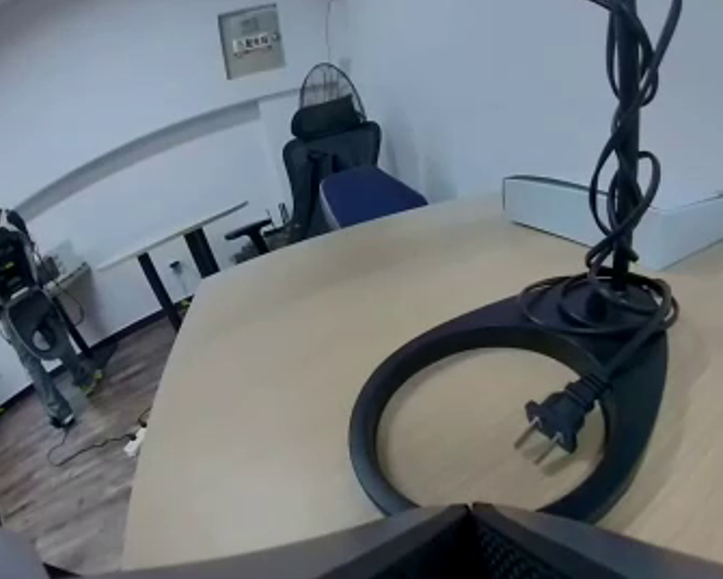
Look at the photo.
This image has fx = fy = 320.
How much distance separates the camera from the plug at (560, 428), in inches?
About 4.3in from the camera.
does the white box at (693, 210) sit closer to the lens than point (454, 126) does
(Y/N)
Y.
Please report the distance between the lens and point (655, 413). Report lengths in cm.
Close to 9.3cm.
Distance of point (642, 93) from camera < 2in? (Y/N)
N.
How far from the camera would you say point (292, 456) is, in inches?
It's about 6.6in away.
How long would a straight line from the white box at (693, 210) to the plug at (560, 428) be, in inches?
They're about 11.1in apart.
